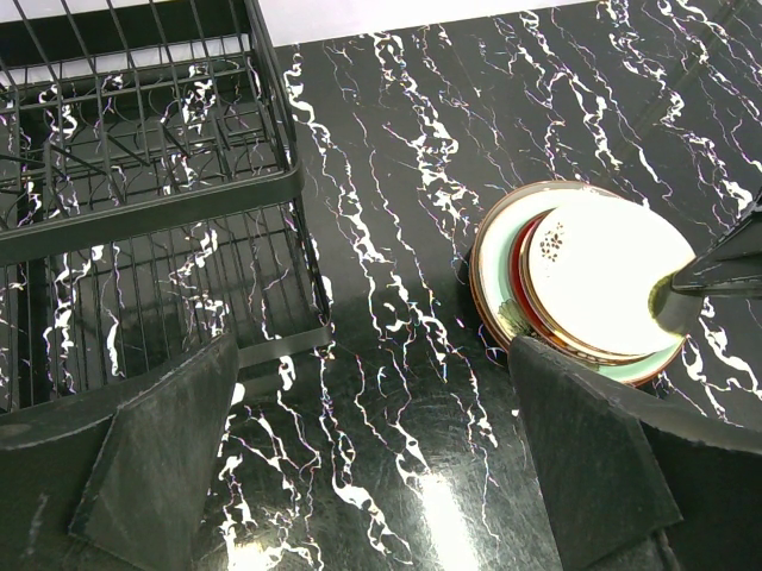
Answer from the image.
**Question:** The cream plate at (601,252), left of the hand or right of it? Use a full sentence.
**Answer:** To line up with the cream plate at (601,252), the gripper must shift right.

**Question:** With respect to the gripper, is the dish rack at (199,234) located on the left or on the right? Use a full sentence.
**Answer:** The dish rack lies to the gripper's left.

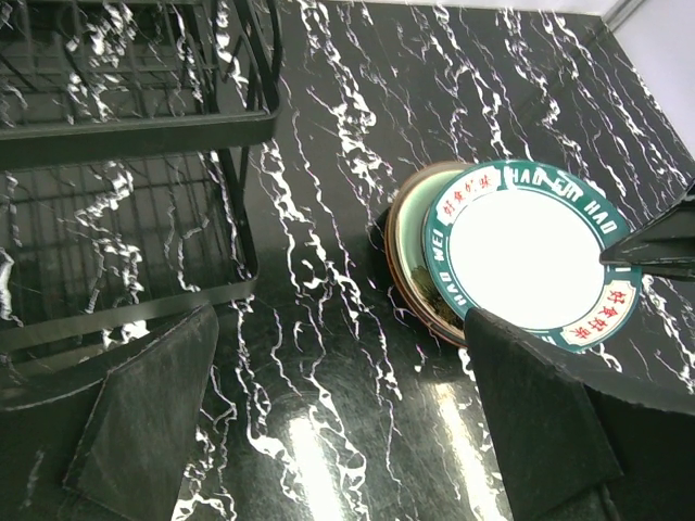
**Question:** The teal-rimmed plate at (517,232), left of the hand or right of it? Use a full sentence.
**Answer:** To line up with the teal-rimmed plate at (517,232), the gripper must shift right.

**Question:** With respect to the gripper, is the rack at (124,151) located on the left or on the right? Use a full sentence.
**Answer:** The rack at (124,151) lies to the gripper's left.

